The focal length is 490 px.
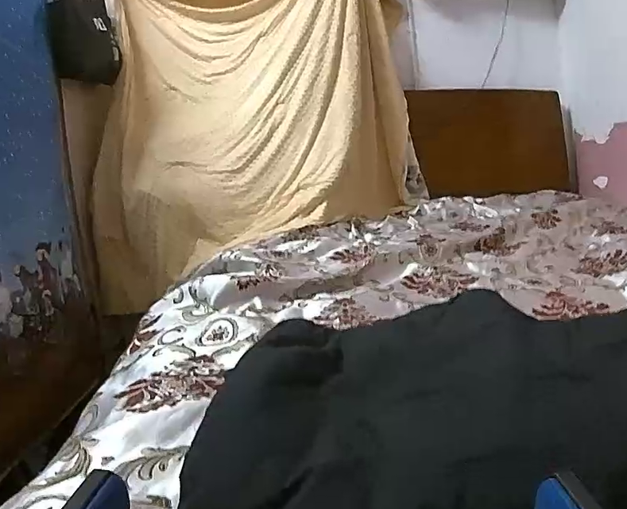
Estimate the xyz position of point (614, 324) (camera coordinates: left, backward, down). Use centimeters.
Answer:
(-29.0, -40.5, 5.7)

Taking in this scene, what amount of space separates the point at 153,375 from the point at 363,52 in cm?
166.5

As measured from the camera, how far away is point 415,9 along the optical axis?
2.019m

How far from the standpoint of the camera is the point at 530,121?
197.2 cm

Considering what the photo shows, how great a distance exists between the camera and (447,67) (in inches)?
80.86

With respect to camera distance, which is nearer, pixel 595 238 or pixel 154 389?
pixel 154 389

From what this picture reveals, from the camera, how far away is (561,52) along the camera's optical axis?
196.8 centimetres

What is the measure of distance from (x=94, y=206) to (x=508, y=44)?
73.67 inches

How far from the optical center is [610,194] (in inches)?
67.33

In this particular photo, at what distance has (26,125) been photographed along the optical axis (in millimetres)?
1143

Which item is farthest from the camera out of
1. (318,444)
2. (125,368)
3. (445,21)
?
(445,21)

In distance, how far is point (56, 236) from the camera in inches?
48.35

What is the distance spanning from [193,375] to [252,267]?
47.1 cm

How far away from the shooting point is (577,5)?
5.668ft

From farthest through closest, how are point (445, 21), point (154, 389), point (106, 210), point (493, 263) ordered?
point (445, 21) → point (106, 210) → point (493, 263) → point (154, 389)

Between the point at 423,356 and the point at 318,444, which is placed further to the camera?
the point at 423,356

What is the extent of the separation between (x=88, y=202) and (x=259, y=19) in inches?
38.91

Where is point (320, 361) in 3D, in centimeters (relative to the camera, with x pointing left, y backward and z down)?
(-0.6, -40.5, 9.0)

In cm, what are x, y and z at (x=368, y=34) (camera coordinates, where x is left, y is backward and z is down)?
(-21.9, -192.4, -94.3)

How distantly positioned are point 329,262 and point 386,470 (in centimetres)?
83.0

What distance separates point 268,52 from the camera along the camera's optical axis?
1.802 metres

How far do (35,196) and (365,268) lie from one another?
2.879 feet

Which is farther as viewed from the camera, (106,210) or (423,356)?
(106,210)
